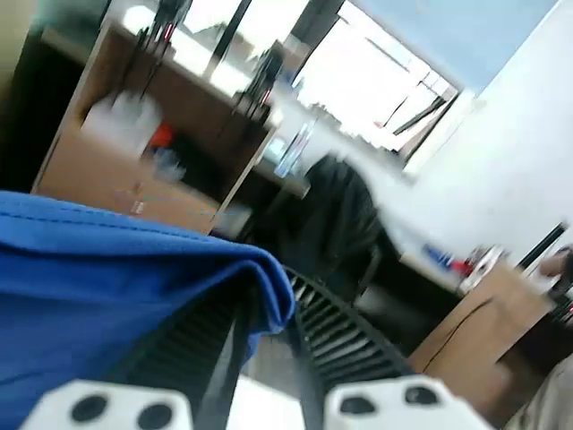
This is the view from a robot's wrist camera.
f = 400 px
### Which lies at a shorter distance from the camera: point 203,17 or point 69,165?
point 69,165

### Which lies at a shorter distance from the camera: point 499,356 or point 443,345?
point 499,356

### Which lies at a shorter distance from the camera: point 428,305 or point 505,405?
point 505,405

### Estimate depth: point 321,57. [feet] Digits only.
7.2

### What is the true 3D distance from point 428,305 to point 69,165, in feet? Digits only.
6.5

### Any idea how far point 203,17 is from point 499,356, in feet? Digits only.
6.7

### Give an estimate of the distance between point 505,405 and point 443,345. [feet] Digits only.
1.1

